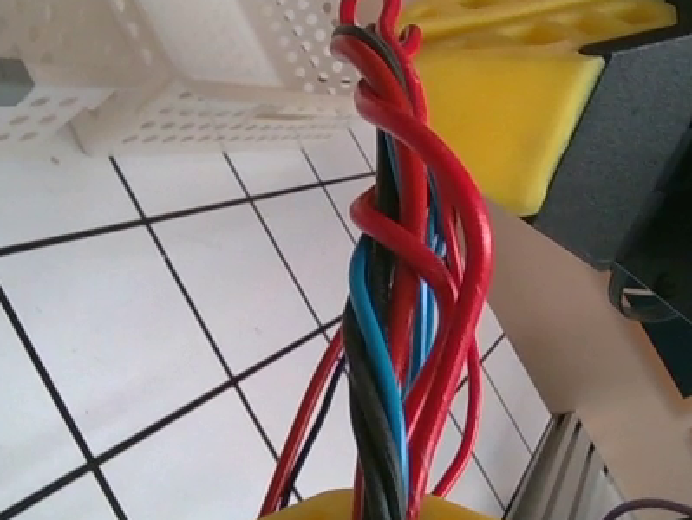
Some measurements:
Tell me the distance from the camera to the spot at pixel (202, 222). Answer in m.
0.416 metres

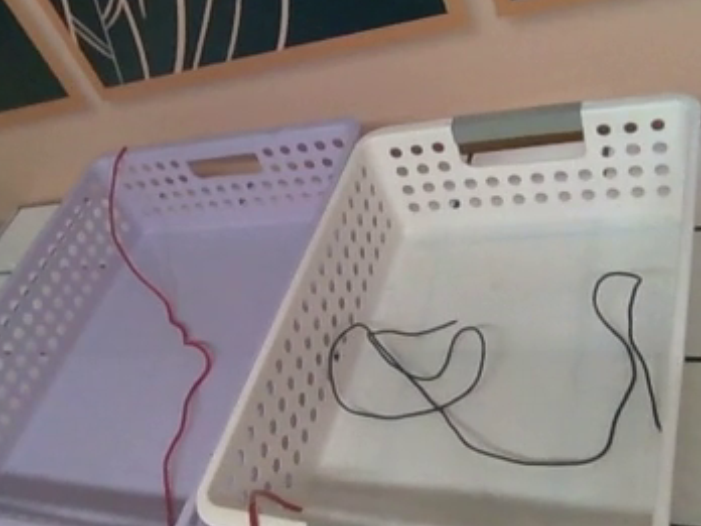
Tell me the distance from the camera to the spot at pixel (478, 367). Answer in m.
0.475 metres

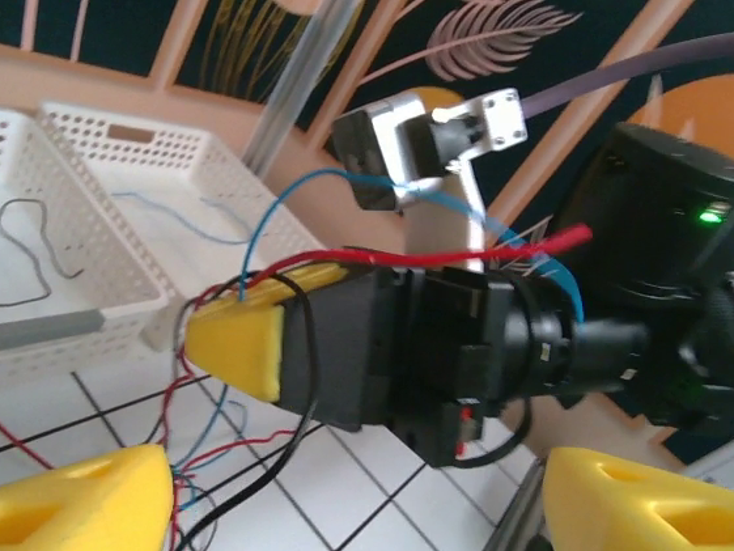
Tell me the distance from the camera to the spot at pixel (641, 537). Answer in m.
0.066 metres

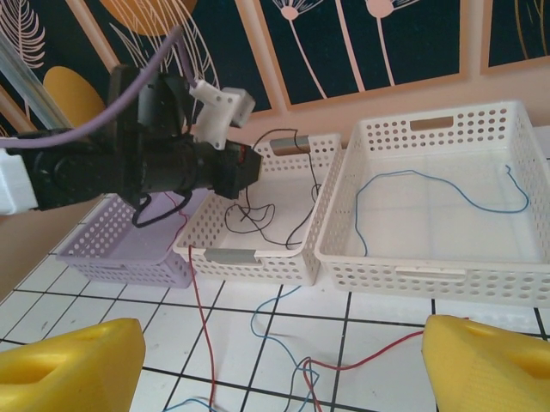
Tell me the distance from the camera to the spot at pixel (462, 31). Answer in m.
0.533 metres

